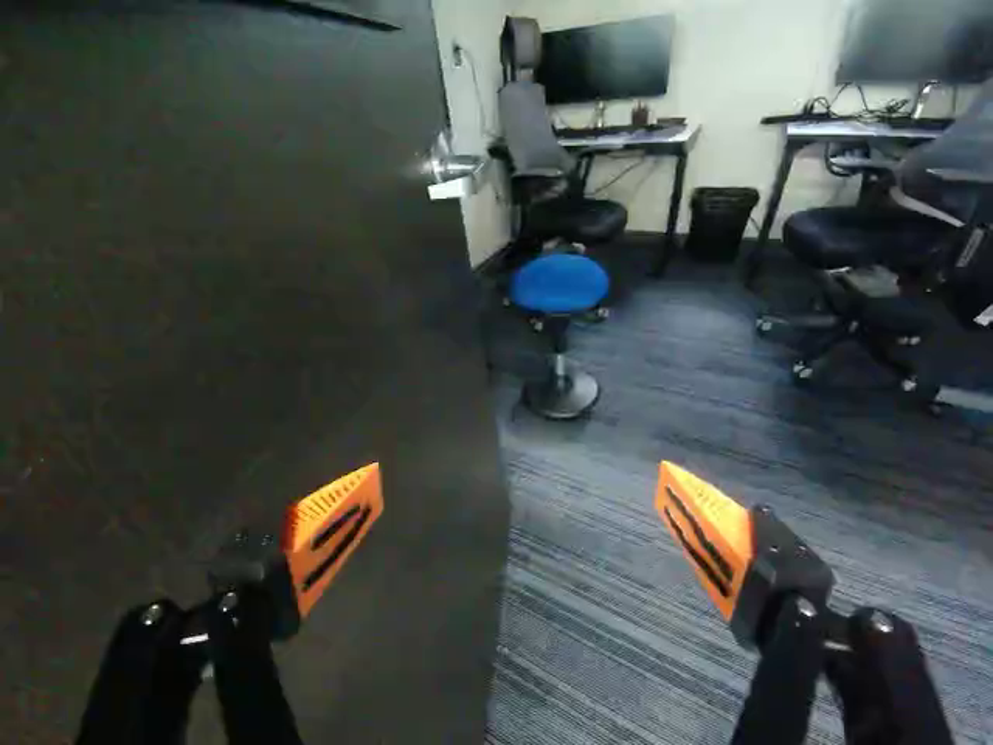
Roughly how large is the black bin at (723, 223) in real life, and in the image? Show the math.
True size ~ 30.4 cm
Edge pixels: (693, 219), (745, 227)
Apparent size = sqrt((745 - 693)**2 + (227 - 219)**2) = 53 px
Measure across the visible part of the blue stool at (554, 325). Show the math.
True size ~ 59.1 cm
Edge pixels: (546, 417), (562, 254)
Apparent size = sqrt((562 - 546)**2 + (417 - 254)**2) = 164 px
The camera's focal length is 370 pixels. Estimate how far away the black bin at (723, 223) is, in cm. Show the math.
Distance from the camera = focal length * true size / apparent size = 370 * 30.4 / 53 = 212.2 cm
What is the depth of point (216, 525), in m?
0.187
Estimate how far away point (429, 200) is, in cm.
45.8
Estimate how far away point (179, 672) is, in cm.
10.0
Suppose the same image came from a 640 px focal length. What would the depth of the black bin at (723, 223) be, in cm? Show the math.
Distance from the camera = focal length * true size / apparent size = 640 * 30.4 / 53 = 367.1 cm
